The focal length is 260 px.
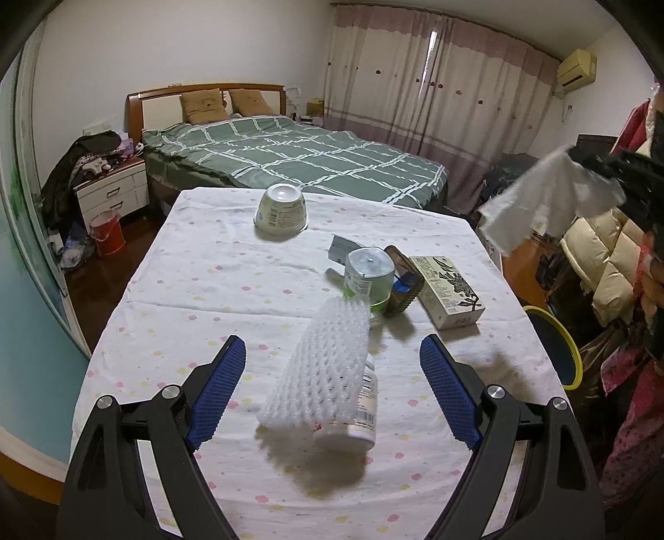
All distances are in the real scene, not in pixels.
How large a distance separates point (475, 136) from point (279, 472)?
129.60 inches

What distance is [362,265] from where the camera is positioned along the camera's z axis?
26.2cm

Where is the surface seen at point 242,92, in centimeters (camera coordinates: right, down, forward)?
(-90.4, -187.7, 204.1)

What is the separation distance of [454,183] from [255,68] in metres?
2.693

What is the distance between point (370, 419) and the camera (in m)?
0.164

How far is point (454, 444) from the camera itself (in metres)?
0.185

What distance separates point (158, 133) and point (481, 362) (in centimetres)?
236.2

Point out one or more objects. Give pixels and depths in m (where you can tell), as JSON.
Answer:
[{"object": "desk", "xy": [199, 274], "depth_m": 0.305}, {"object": "bed", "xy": [291, 154], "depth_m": 1.453}, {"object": "white tissue", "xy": [535, 204], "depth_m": 0.152}, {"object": "foam-sleeved bottle", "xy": [332, 382]}]

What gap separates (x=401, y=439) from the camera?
7.45 inches

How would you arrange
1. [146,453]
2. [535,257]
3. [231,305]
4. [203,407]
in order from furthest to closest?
[535,257]
[231,305]
[146,453]
[203,407]

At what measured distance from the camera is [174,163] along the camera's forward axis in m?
1.265

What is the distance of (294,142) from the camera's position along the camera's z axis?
173.3cm

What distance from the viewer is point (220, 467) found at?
5.70 inches

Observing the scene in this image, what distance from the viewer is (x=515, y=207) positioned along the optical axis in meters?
0.167

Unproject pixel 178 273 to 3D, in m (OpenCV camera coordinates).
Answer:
(-0.201, -0.001, 0.298)

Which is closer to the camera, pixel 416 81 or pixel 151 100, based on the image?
pixel 151 100

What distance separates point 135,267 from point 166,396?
1645mm

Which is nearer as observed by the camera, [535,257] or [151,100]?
[535,257]
